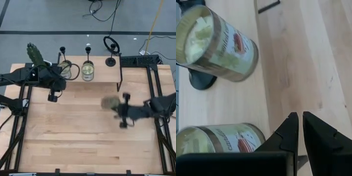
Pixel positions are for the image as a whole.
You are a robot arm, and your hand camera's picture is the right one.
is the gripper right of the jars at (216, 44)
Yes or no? Yes.
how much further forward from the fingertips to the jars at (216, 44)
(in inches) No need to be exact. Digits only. 3
